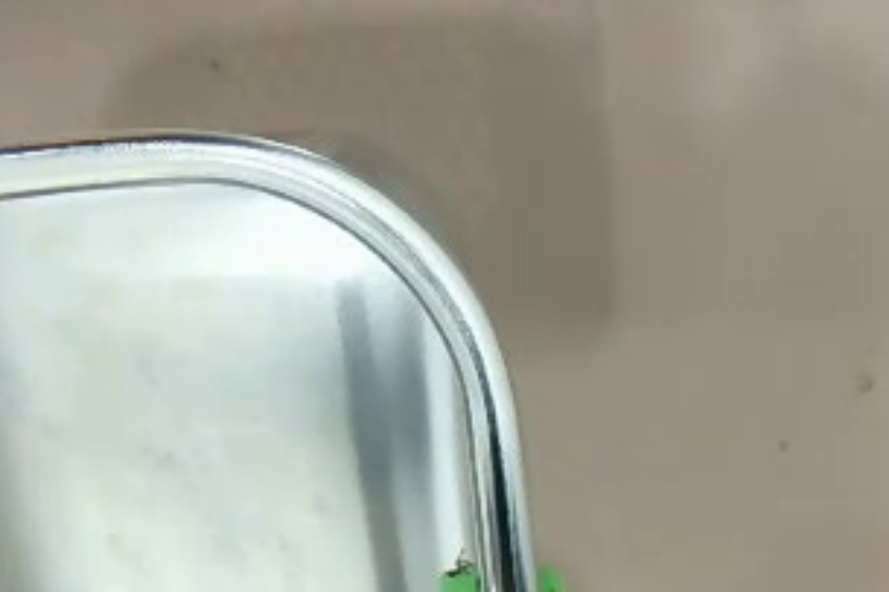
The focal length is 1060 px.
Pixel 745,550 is 0.0 inches above the work surface.
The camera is 10.8 inches above the work surface.
